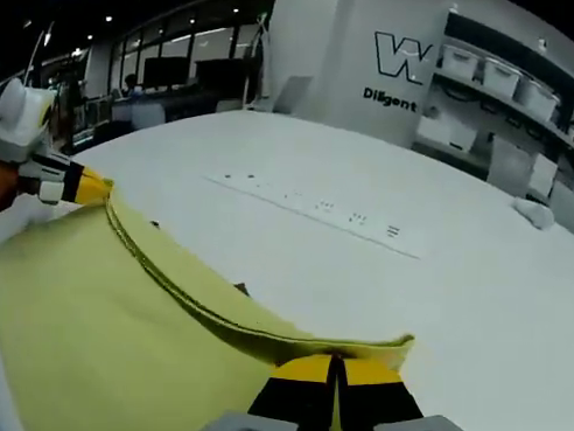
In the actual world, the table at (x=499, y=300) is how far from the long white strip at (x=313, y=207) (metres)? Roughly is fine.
0.24
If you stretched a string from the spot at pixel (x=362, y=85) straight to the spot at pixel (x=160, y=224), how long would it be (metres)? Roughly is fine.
2.44
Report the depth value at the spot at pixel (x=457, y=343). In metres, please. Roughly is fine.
0.13
